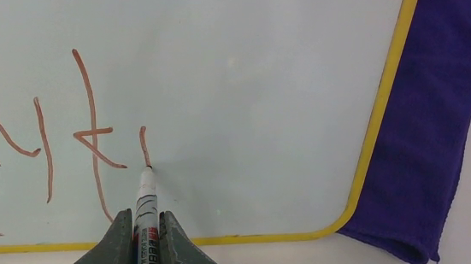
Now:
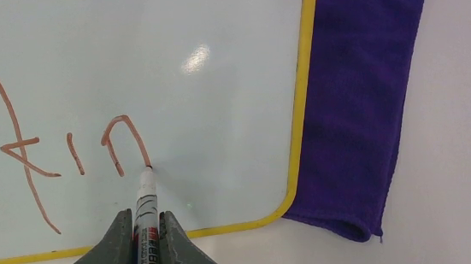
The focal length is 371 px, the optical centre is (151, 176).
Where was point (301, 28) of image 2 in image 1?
[390, 45]
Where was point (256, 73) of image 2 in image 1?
[338, 85]
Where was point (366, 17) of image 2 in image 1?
[434, 40]
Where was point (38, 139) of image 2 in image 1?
[111, 129]
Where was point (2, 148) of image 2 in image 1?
[75, 134]
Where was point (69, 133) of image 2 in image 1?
[143, 126]
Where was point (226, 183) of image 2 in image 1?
[288, 192]
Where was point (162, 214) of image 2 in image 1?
on the gripper
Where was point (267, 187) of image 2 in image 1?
[328, 200]
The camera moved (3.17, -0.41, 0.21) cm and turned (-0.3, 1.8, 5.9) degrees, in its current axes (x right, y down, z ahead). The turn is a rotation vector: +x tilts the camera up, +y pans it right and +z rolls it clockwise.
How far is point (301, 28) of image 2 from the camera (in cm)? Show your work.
Same point in image 1: (390, 45)
Lens distortion: small
Without the rotation = (390, 45) rotated by (0.3, -1.8, -5.9) degrees = (360, 22)
Parallax in x = 360 - 301 = 59 px
Pixels from centre = 360 - 151 = 209 px
Depth = (focal length × move right - pixels from centre × move ahead) / parallax = (371 × 3.17 - 209 × 0.21) / 59 = (1176.07 - 43.89) / 59 = 1132.18 / 59 = 19.2 cm
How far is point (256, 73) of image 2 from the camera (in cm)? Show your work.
Same point in image 1: (338, 85)
Lens distortion: small
Without the rotation = (338, 85) rotated by (0.3, -1.8, -5.9) degrees = (314, 66)
Parallax in x = 314 - 256 = 58 px
Pixels from centre = 314 - 151 = 163 px
Depth = (focal length × move right - pixels from centre × move ahead) / parallax = (371 × 3.17 - 163 × 0.21) / 58 = (1176.07 - 34.23) / 58 = 1141.84 / 58 = 19.7 cm
